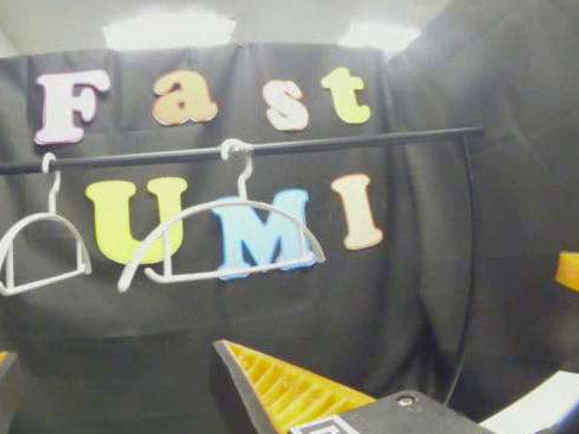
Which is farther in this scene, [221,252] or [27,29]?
[27,29]

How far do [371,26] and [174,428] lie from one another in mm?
3765

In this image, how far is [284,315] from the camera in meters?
1.148

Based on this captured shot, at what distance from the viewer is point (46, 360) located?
0.898 metres

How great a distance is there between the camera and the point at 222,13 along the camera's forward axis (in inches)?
112.34

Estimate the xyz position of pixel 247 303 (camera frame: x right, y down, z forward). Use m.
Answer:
(-0.107, 0.291, 1.122)

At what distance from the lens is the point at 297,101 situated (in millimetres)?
1386

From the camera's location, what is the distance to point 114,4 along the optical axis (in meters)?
2.420

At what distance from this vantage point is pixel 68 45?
2.782m

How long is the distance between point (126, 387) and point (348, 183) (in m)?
1.009

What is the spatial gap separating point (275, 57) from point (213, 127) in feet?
1.498

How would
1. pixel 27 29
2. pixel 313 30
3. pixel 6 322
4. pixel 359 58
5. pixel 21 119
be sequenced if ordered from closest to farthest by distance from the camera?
pixel 6 322, pixel 21 119, pixel 359 58, pixel 27 29, pixel 313 30

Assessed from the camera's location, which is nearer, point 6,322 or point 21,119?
point 6,322

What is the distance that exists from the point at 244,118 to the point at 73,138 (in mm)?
621

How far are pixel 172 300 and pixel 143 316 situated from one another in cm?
10.3

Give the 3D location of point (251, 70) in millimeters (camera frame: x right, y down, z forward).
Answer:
(-114, -630, 1381)

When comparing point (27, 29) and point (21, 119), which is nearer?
point (21, 119)

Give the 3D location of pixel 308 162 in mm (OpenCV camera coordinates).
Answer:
(70, -206, 1318)

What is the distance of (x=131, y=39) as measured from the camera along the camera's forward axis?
107.89 inches

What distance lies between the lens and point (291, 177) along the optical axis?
128.7 centimetres

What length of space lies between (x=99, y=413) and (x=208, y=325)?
452mm

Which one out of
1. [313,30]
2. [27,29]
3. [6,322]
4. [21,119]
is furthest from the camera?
[313,30]

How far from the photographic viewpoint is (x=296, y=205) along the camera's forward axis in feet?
4.140
